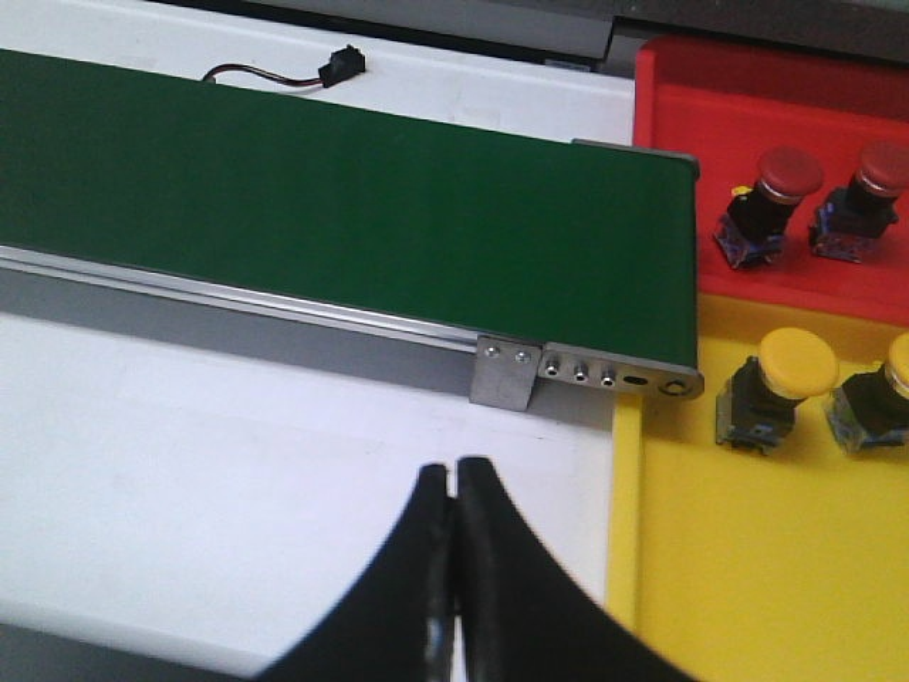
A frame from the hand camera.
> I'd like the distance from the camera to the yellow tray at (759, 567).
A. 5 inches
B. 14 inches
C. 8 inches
B
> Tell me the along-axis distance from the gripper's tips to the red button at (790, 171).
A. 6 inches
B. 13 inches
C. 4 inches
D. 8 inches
B
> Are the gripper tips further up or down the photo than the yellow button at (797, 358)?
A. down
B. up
A
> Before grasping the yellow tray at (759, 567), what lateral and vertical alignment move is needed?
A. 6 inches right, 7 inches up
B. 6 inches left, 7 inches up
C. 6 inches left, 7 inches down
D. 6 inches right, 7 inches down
D
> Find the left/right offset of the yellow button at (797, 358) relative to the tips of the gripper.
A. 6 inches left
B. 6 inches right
B
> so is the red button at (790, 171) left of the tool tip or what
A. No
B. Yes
A
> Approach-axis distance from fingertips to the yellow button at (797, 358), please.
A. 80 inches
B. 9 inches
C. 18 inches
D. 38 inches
B
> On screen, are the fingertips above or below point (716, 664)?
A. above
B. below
A
